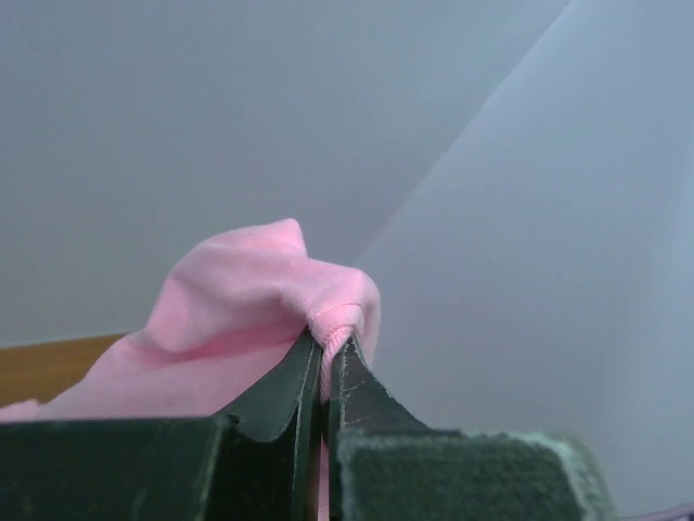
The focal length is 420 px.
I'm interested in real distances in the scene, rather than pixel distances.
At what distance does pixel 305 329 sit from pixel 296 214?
63.4 centimetres

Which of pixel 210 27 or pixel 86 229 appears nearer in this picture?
pixel 210 27

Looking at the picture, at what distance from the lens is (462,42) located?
0.647 meters

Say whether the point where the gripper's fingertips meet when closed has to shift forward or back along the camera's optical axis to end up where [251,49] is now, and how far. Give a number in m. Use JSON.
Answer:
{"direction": "forward", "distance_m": 0.324}

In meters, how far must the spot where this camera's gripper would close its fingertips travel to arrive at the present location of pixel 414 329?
0.769

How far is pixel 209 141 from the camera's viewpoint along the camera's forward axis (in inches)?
21.09

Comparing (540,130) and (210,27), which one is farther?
(540,130)

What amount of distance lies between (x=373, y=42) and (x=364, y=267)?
1.716 ft

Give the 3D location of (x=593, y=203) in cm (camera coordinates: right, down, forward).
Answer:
(39.0, -9.8, 68.2)

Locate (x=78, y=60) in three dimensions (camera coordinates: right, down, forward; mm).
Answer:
(-258, -190, 390)

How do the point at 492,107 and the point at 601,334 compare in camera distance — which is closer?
the point at 601,334

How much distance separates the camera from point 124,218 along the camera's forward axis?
0.556 metres

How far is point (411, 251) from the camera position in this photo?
904 millimetres

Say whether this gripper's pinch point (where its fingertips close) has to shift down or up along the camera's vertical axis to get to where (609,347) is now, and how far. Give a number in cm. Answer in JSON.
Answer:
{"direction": "down", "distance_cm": 10.9}

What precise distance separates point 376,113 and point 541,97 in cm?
30.6

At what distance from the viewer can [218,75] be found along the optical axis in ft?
1.561

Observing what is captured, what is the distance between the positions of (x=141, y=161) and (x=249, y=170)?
0.151 metres

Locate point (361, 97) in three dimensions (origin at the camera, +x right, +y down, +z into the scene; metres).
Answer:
(0.011, -0.245, 0.620)

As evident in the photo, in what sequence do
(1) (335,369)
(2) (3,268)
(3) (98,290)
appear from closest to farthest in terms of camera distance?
(1) (335,369)
(2) (3,268)
(3) (98,290)

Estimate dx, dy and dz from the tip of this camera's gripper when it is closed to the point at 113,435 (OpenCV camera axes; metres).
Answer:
(-0.011, -0.011, -0.116)

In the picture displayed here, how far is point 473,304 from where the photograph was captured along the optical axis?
0.812 m

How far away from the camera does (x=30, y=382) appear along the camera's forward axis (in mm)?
598

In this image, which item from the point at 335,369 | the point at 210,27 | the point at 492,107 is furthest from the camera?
the point at 492,107

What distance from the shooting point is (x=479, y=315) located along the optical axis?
80.4 cm

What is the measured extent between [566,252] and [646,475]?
35.9 centimetres

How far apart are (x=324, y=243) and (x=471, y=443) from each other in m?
0.852

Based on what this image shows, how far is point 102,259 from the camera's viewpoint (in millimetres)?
590
